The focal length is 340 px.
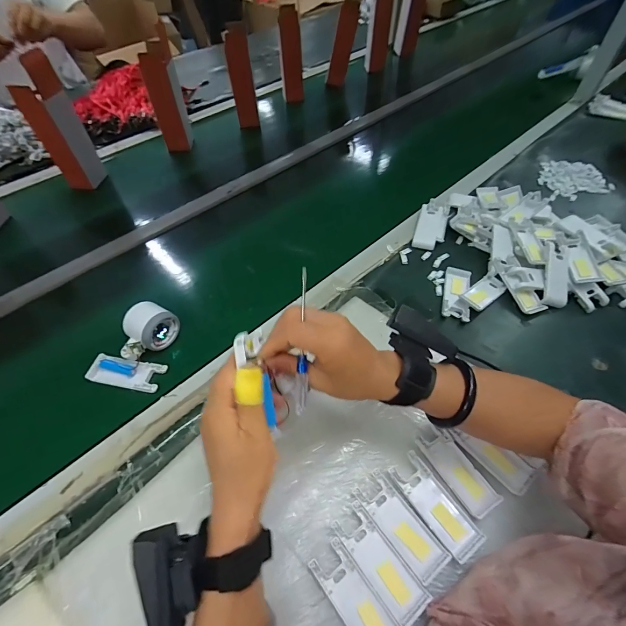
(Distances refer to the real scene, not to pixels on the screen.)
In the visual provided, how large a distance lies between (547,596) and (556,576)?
0.050ft

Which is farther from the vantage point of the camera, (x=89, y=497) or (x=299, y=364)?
(x=89, y=497)

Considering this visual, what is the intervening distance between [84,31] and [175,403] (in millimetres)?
1170

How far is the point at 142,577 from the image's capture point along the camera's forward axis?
24.0cm

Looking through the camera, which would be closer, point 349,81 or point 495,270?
point 495,270

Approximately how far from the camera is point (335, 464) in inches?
15.76

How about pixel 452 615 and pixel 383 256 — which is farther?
pixel 383 256

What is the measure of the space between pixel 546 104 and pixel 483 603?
132.0 cm

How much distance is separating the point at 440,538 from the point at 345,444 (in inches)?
5.18

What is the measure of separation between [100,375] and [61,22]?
1.037 metres

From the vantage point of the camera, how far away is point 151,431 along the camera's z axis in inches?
17.01

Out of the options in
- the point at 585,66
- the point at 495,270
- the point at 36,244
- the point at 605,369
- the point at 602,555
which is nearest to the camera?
the point at 602,555

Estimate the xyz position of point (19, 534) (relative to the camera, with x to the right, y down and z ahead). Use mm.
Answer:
(-314, 237, 366)

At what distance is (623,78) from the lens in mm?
977

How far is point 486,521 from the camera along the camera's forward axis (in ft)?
1.188

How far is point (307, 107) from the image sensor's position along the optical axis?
112.1 centimetres

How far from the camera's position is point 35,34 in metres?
0.829

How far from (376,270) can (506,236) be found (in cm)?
22.9

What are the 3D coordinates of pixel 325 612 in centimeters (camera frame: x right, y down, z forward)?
(1.1, 28.3, 32.4)

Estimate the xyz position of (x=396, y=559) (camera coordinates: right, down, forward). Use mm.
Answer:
(84, 249, 345)

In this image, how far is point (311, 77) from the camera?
106.7 centimetres

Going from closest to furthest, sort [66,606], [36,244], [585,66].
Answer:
[66,606]
[36,244]
[585,66]

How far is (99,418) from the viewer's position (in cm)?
103.1
